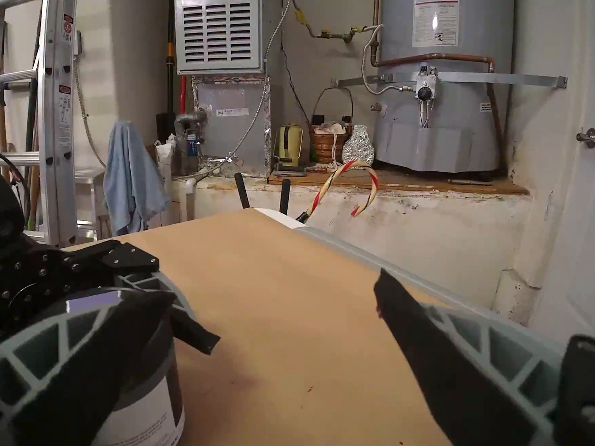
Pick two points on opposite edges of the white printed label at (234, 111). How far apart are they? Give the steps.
True size ≈ 15.4 cm
Edges: (215, 113), (248, 111)
Size in the image = √((248 - 215)² + (113 - 111)²) = 33 px
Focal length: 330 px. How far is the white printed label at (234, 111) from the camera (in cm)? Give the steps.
Distance = focal length · true size / size in the image = 330 · 15.4 / 33 = 154.0 cm
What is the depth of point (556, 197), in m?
1.137
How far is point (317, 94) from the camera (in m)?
1.905
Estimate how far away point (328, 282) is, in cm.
33.3
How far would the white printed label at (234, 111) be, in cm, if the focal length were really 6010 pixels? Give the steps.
Distance = focal length · true size / size in the image = 6010 · 15.4 / 33 = 2804.7 cm
